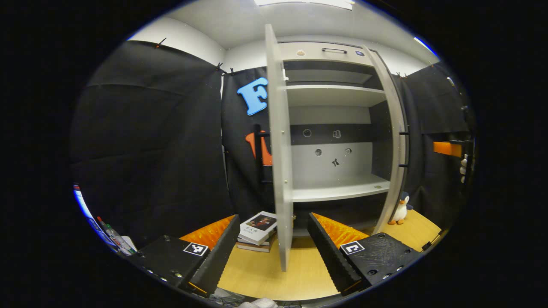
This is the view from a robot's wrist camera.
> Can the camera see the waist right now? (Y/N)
N
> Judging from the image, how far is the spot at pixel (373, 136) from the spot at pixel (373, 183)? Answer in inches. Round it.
~12 inches
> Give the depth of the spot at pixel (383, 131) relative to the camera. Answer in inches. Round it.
~19 inches
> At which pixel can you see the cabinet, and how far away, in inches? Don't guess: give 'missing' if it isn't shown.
(338, 128), 25 inches
